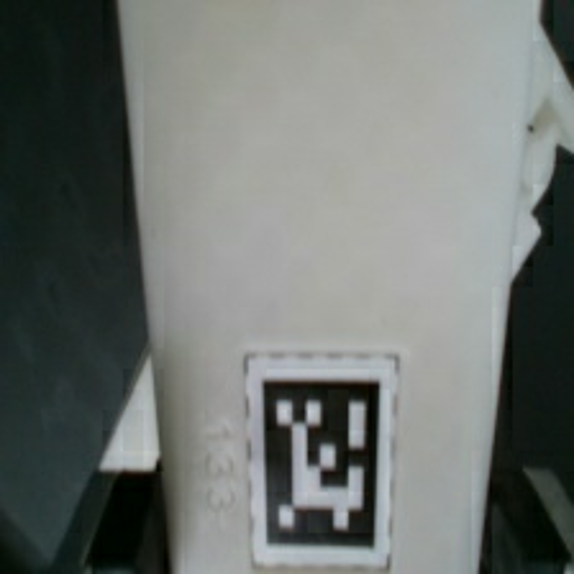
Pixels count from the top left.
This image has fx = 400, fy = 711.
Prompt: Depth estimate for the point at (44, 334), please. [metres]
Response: approximately 0.256 m

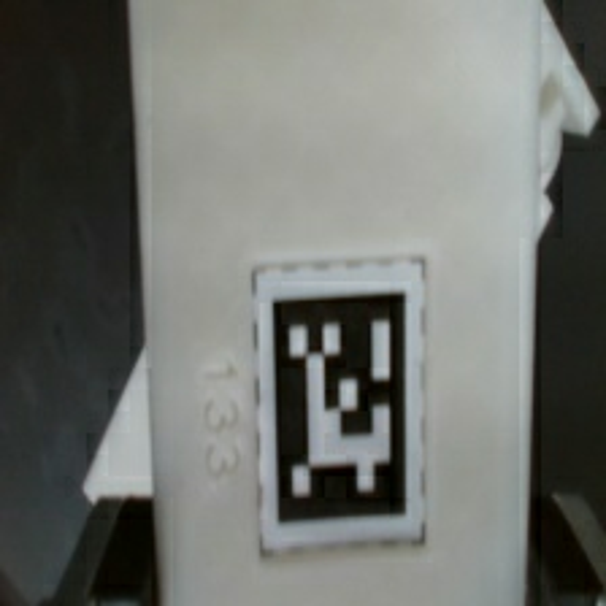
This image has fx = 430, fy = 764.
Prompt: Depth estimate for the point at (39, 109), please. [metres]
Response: approximately 0.232 m

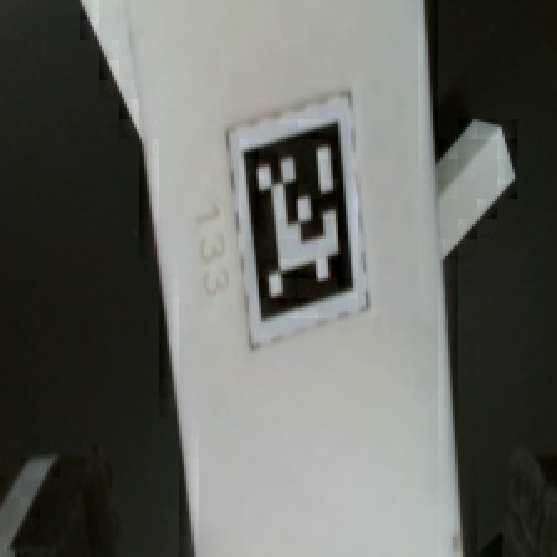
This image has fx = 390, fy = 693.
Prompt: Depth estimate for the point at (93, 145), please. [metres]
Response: approximately 0.243 m

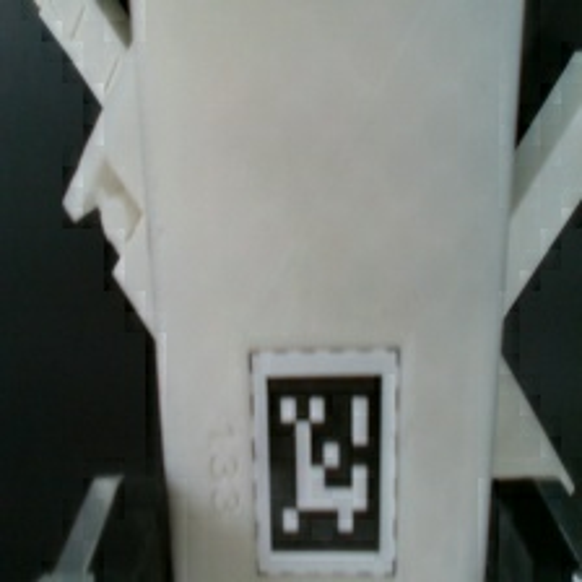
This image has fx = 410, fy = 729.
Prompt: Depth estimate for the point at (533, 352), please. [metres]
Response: approximately 0.235 m

